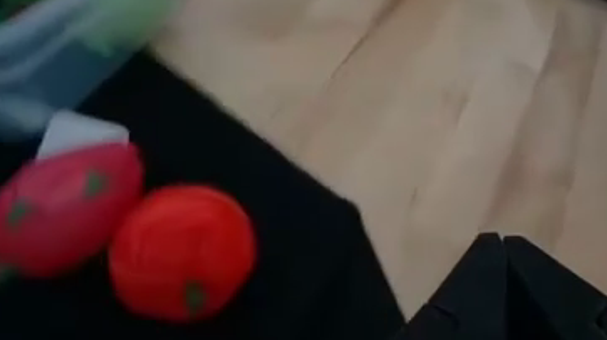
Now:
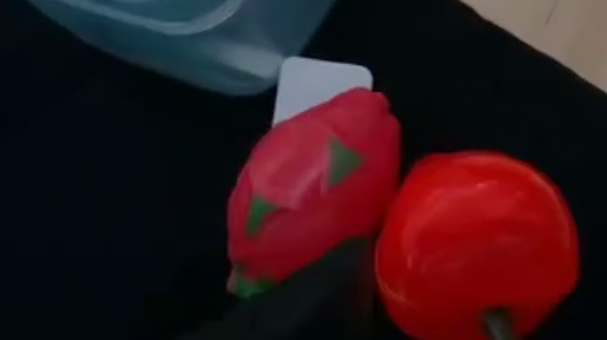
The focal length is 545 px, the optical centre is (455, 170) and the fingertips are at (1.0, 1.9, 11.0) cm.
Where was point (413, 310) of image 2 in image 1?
[132, 283]
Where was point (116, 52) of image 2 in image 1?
out of view
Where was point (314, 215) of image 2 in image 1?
[64, 220]
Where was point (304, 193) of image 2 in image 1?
[58, 204]
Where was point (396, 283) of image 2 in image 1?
[123, 264]
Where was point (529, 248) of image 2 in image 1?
[219, 247]
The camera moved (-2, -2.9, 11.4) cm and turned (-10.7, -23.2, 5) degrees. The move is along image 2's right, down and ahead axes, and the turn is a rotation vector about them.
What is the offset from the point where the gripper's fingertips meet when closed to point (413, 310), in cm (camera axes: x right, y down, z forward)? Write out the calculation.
Match in image 1: (132, 283)
Lens distortion: small
Corrected for the turn = (132, 283) rotated by (10.7, 23.2, -5) degrees = (393, 185)
Disparity in y = 185 - 310 = -125 px
Pixels from centre = 185 - 170 = 15 px
Depth = (focal length * move down - pixels from centre * move ahead) / disparity = (545 * (-2.9) - 15 * 11.4) / (-125) = (-1580.5 - 171) / (-125) = -1751.5 / (-125) = 14.0 cm
Right of the camera = (x - centre x) * depth / focal length = (413 - 455) * 14.0 / 545 = -1.1 cm
Down from the camera = (y - centre y) * depth / focal length = (310 - 170) * 14.0 / 545 = 3.6 cm
From the fingertips = (right, down, depth) - fingertips = (-1.1, 3.6, 14.0) - (1.0, 1.9, 11.0) = (-2.1, 1.7, 3.0) cm
Between the fingers? no
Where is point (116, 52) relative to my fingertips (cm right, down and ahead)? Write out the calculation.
Match in image 1: out of view, so can't triangulate
Depth ~ 20.4 cm
Right of the camera ~ -12.9 cm
Down from the camera ~ -4.5 cm
From the fingertips = (right, down, depth) - fingertips = (-12.9, -4.5, 20.4) - (1.0, 1.9, 11.0) = (-13.9, -6.4, 9.4) cm
Between the fingers? no
